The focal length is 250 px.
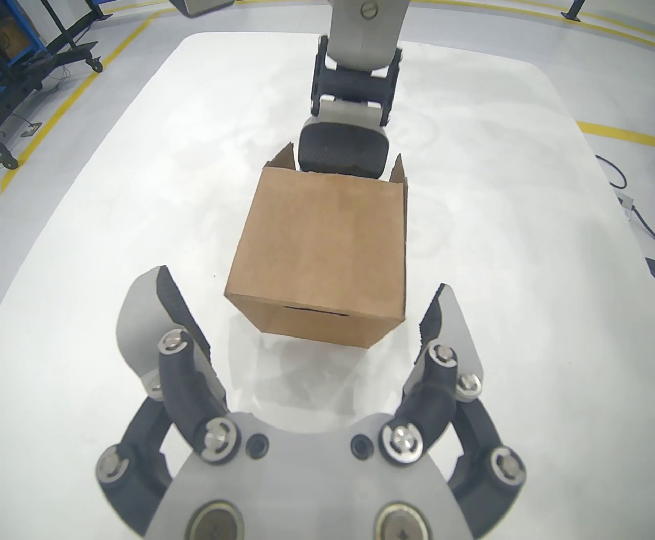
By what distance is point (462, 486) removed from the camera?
62mm

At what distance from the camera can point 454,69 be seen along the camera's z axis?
0.34 metres

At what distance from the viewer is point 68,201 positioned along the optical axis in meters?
0.24

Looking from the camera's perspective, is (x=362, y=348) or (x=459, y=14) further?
(x=459, y=14)

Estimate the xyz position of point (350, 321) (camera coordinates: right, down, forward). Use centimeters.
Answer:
(1.7, 2.2, 11.4)

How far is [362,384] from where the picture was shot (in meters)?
0.16

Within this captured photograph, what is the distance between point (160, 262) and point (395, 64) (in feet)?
0.73

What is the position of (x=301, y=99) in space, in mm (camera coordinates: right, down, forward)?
(-14, -221, 302)

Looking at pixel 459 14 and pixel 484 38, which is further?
pixel 459 14

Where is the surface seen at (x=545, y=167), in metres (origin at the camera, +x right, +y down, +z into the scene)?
(0.258, -0.118, 0.254)

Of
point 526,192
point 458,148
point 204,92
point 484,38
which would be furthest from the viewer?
point 484,38

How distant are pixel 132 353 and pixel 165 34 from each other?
2.87 m

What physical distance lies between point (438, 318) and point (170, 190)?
10.31 inches

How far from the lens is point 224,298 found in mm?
192

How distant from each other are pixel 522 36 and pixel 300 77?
8.394 feet

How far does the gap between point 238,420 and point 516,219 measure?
0.28m

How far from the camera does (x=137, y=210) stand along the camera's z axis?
0.23 metres

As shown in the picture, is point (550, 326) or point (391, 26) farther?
point (550, 326)

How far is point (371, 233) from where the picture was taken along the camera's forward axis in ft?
0.39

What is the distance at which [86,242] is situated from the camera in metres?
0.22

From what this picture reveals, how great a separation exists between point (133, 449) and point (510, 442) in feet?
0.67

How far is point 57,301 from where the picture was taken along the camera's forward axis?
0.19 m

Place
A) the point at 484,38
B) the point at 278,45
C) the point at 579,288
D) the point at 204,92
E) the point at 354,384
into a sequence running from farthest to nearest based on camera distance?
1. the point at 484,38
2. the point at 278,45
3. the point at 204,92
4. the point at 579,288
5. the point at 354,384
